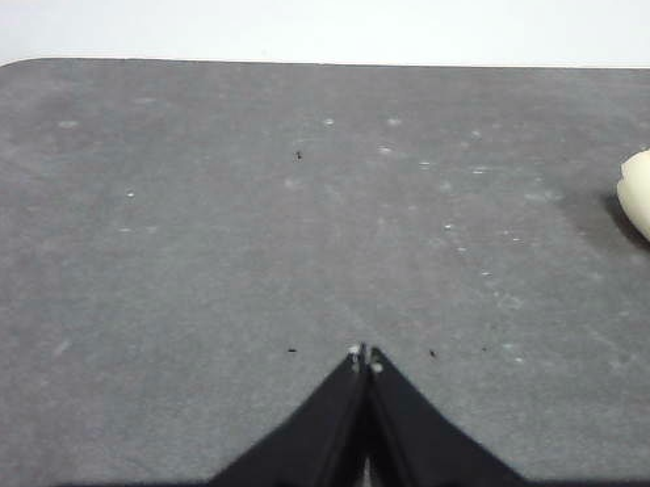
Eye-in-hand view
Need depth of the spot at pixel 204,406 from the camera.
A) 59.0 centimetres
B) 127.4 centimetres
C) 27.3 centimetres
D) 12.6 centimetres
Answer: C)
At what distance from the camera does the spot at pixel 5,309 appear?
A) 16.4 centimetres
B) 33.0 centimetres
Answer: B)
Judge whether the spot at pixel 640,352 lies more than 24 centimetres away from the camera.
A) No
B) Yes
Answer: B)
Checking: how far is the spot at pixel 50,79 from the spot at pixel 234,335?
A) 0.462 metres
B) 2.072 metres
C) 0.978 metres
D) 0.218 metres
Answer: A)
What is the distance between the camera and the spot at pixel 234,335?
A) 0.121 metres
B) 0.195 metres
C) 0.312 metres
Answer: C)
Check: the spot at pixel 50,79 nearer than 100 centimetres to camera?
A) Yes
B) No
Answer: A)
